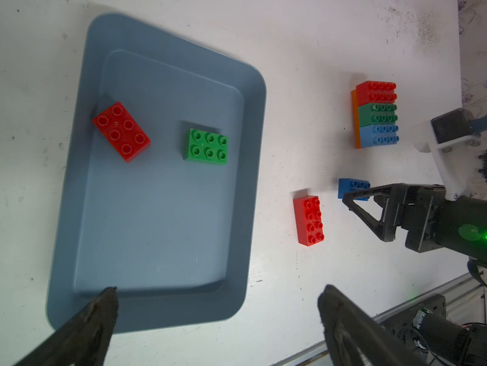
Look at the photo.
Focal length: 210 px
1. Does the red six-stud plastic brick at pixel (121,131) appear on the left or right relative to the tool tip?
left
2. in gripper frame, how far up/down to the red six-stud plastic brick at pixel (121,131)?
up 3.7 cm
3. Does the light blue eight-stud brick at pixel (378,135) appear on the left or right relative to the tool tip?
right
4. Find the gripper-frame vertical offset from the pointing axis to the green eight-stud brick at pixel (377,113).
up 2.9 cm
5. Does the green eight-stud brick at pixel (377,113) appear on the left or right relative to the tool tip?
right
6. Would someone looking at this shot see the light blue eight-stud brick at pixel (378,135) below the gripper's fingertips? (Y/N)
N
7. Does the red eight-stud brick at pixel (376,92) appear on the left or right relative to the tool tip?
right
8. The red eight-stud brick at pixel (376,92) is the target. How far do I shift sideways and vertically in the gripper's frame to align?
right 24.6 cm / up 5.7 cm
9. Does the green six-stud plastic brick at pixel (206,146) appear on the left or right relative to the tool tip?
left
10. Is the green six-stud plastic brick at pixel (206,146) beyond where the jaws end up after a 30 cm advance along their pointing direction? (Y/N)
N
